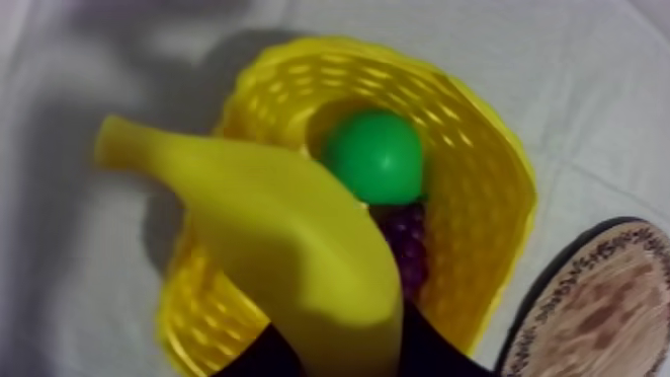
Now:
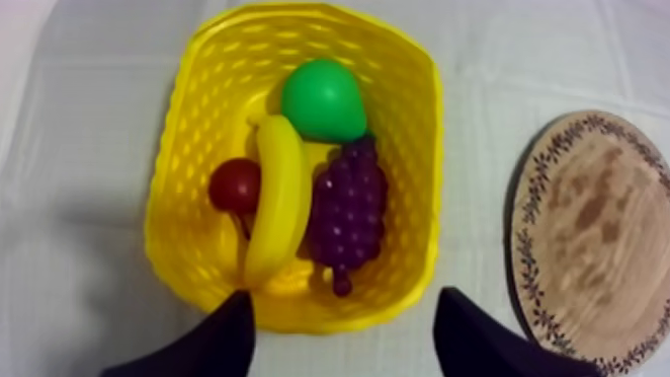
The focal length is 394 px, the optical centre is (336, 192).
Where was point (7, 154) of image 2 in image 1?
out of view
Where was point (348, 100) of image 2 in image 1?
[419, 165]
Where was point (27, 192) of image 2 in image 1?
[18, 141]
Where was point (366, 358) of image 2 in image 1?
out of view
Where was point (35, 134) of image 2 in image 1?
[32, 71]
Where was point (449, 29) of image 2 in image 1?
[553, 91]
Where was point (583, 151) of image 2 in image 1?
[619, 262]
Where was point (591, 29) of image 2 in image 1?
out of view
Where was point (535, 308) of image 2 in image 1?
out of view
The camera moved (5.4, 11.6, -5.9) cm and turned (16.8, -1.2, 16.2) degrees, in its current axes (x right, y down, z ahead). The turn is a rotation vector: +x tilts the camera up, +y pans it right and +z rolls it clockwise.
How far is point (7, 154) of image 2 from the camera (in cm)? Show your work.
Match in image 1: out of view, so can't triangulate
Depth by eye ≈ 33.2 cm
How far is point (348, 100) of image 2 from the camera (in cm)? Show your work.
Match in image 1: (419, 165)
Lens distortion: small
With the camera's turn undone = (419, 165) rotated by (-16.8, 1.2, -16.2) degrees = (434, 257)
Disparity in y = 257 - 100 = 157 px
Pixels from centre = 257 - 192 = 65 px
Depth = (focal length * move down - pixels from centre * move ahead) / disparity = (394 * 11.6 - 65 * (-5.9)) / 157 = (4570.4 - (-383.5)) / 157 = 4953.9 / 157 = 31.6 cm
